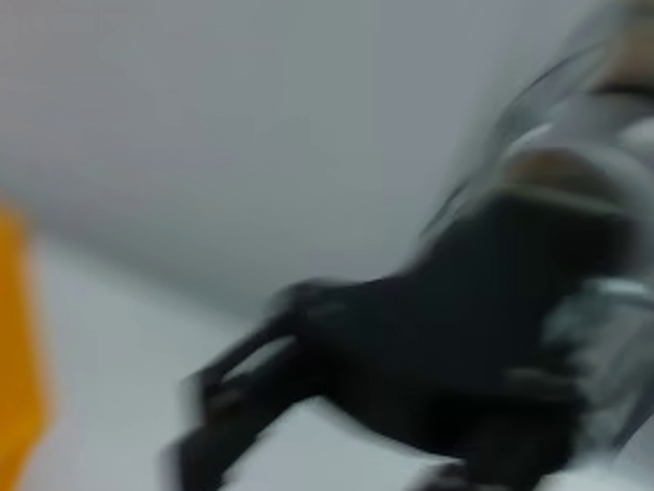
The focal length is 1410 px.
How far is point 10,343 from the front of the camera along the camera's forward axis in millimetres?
464

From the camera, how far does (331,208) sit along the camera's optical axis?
2.635 ft

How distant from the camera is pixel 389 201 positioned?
2.632 feet

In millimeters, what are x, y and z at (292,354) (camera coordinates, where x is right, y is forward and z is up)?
(-10, 399, -31)

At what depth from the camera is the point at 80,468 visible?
0.572 meters

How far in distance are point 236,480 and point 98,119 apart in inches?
10.15

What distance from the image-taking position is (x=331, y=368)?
398 millimetres

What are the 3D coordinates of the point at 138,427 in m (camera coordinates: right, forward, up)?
(-0.083, 0.620, -0.080)

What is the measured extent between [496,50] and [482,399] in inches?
16.72

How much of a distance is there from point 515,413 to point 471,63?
1.375ft

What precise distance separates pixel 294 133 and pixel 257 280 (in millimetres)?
91

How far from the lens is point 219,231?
806mm

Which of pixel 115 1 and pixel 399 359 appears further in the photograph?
pixel 115 1

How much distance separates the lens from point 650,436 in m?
1.976

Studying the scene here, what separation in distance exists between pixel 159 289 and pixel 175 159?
3.14 inches

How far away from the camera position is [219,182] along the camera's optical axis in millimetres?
796

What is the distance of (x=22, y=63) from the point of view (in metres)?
0.770

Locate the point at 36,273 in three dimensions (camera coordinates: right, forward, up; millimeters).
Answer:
(-149, 719, -14)
